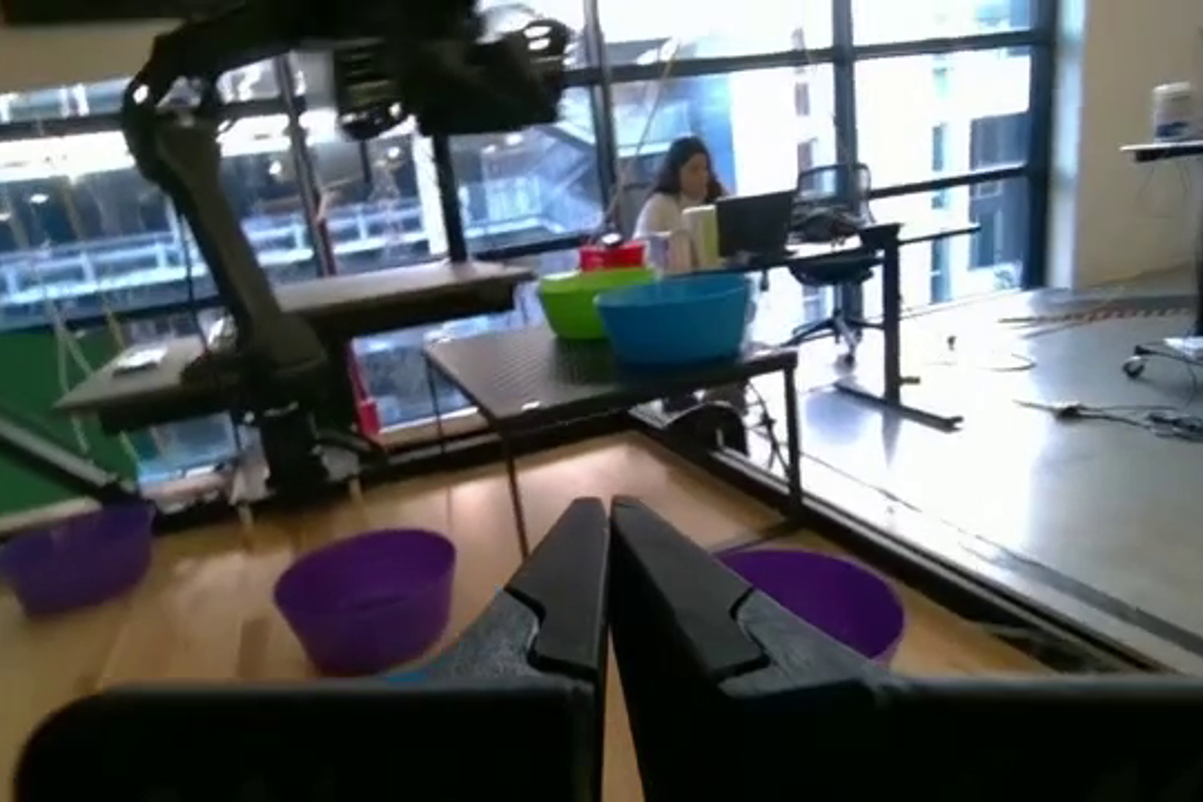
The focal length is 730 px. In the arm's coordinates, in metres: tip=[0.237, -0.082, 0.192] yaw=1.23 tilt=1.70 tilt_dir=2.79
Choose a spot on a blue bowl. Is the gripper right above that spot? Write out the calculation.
Blue bowl: pixel (676, 321)
Spot straight below the gripper: below the image
Offset right in the image: about 0.074 m
Offset up in the image: about 0.391 m
Image right, in the arm's axes = (cos(yaw), sin(yaw)) = (cos(1.23), sin(1.23)) = (0.334, 0.942)
Image up, in the arm's axes = (-sin(yaw), cos(yaw)) = (-0.942, 0.334)
Move = offset right * image right + offset up * image up = 0.074 * (0.334, 0.942) + 0.391 * (-0.942, 0.334) = (-0.344, 0.200) m
New position = tip + move = (0.237, -0.082) + (-0.344, 0.200) = (-0.107, 0.118) m
Distance to move = sqrt((-0.344)^2 + 0.200^2) = 0.398 m
Lined up (within 0.02 m)? 0.398 >= 0.02, so no
